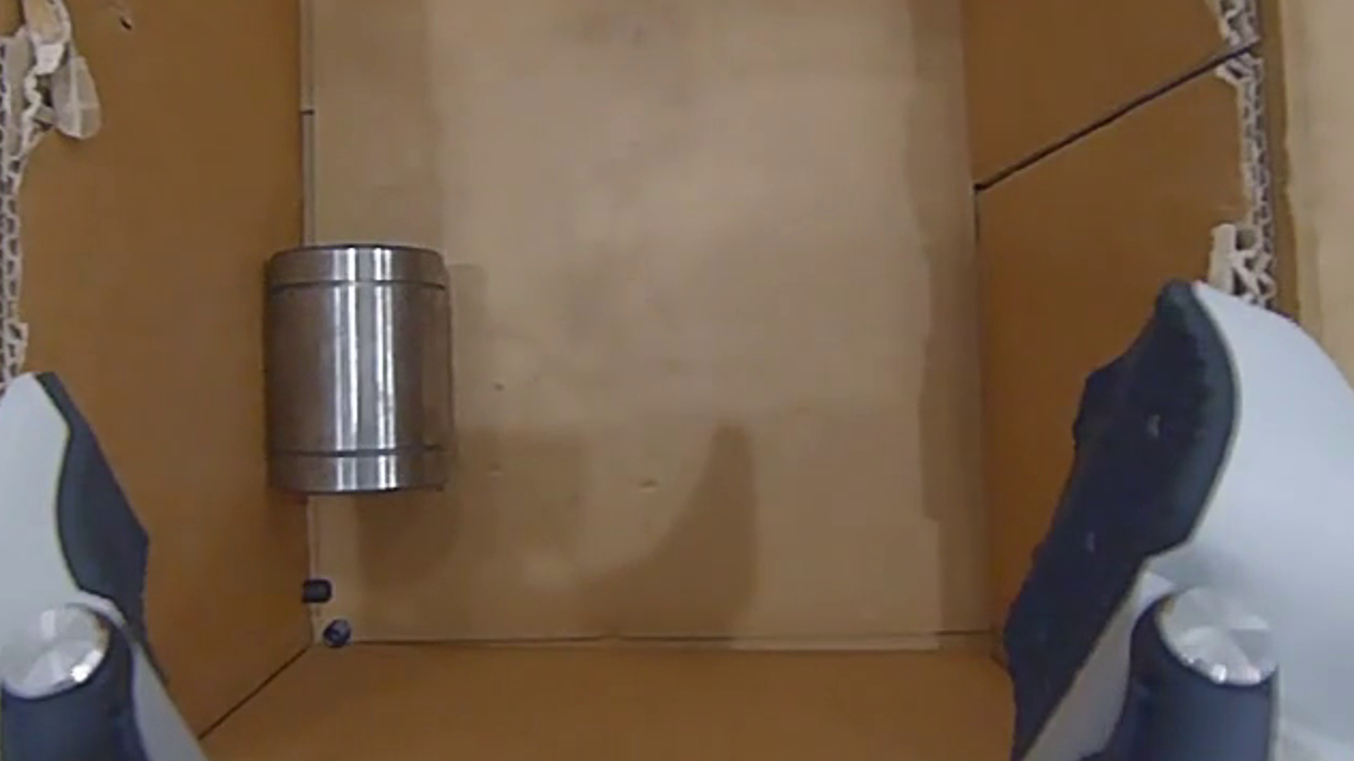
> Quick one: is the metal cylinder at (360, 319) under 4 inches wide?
yes
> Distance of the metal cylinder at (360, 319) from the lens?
roughly 11.3 inches
